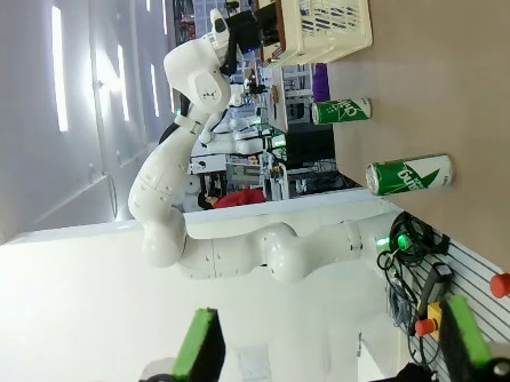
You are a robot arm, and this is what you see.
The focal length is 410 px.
I'd like to know the width of one of the cans. (in cm)
Answer: 4.9 cm.
Where along the depth axis is the cans, counting from the camera in cm?
Answer: 61.6 cm.
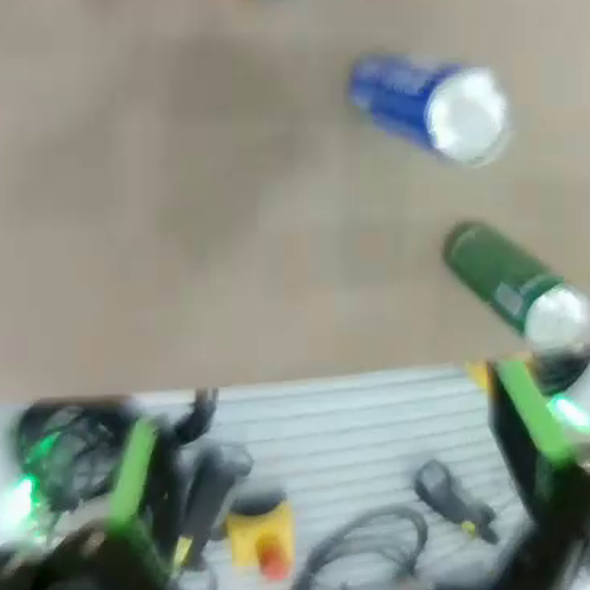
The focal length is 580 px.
I'd like to know the width of the blue can @ column 429, row 111. (in cm)
Answer: 4.5 cm.
Where along the depth axis is the green can @ column 517, row 287, counting from the camera in cm?
Answer: 38.2 cm.
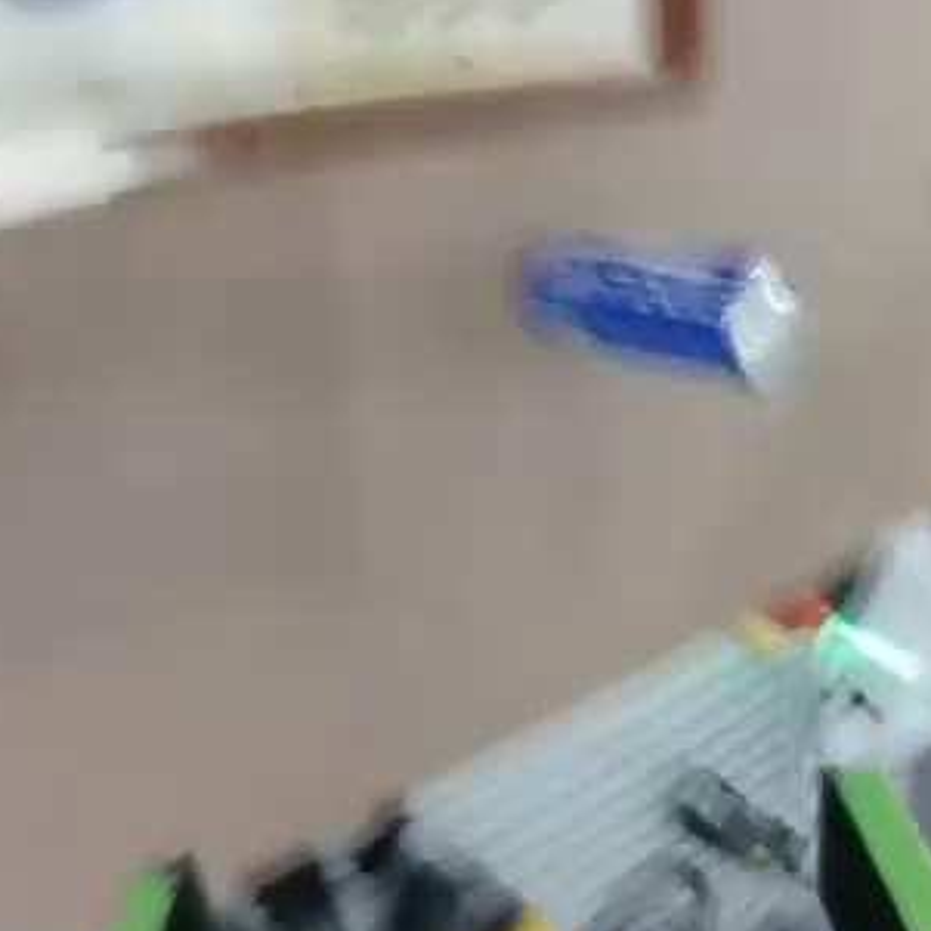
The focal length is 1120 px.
Where along the depth axis is the blue can, counting from the camera in cm?
Answer: 45.9 cm.
